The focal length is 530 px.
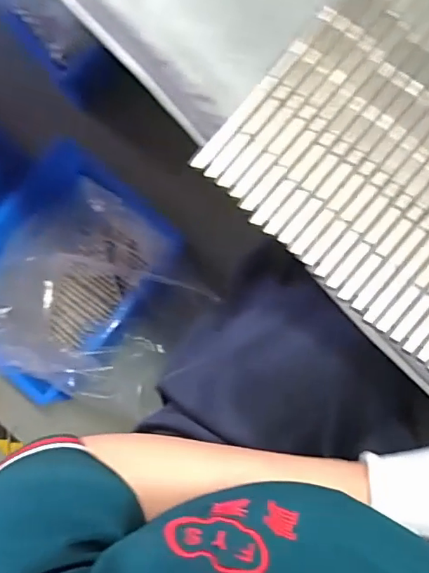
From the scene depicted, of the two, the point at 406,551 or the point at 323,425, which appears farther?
the point at 323,425

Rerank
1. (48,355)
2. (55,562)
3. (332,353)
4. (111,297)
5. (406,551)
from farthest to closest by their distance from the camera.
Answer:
(111,297), (48,355), (332,353), (406,551), (55,562)

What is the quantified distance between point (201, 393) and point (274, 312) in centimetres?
8.6

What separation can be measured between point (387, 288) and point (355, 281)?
20mm

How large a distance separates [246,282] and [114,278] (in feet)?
2.14

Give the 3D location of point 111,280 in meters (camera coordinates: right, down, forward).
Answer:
(-0.204, 0.003, 1.093)

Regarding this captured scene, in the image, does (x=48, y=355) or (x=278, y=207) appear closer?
(x=278, y=207)

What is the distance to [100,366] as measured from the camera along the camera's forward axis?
951 millimetres

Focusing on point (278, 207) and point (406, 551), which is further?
point (278, 207)

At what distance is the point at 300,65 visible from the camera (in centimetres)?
36.1

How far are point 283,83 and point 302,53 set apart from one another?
2.2cm

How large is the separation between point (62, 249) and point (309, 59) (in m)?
0.78

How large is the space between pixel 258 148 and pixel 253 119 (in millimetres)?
18

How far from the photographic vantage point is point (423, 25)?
363mm

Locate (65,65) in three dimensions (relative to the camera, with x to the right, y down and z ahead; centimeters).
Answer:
(-28.0, -39.5, 114.0)

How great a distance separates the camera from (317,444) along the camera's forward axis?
39.2cm

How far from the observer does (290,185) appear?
0.34m

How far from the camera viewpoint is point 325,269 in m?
0.33

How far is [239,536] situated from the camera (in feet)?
0.72

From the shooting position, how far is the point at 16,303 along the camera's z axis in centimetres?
104.6

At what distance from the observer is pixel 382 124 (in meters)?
0.35

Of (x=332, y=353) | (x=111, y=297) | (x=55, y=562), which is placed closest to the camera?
(x=55, y=562)

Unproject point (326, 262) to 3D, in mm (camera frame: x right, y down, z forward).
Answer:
(69, -10, 330)
